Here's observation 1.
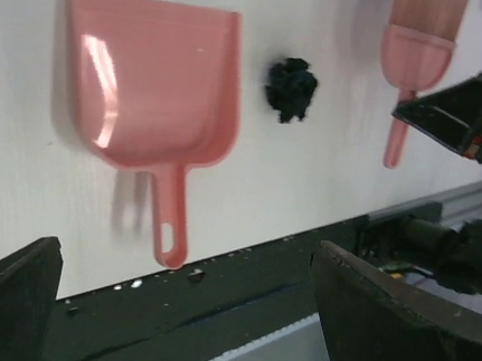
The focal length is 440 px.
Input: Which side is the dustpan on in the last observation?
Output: left
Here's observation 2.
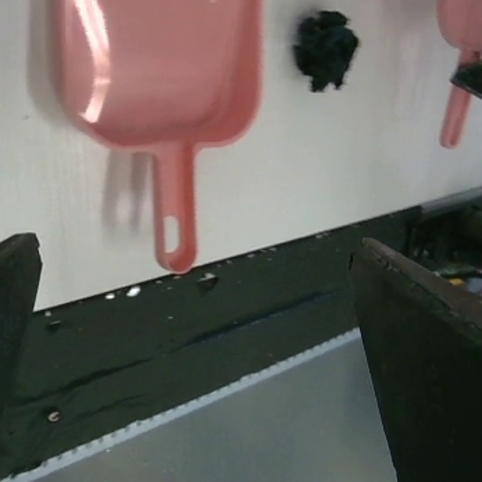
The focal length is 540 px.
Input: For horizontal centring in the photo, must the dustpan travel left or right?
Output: right
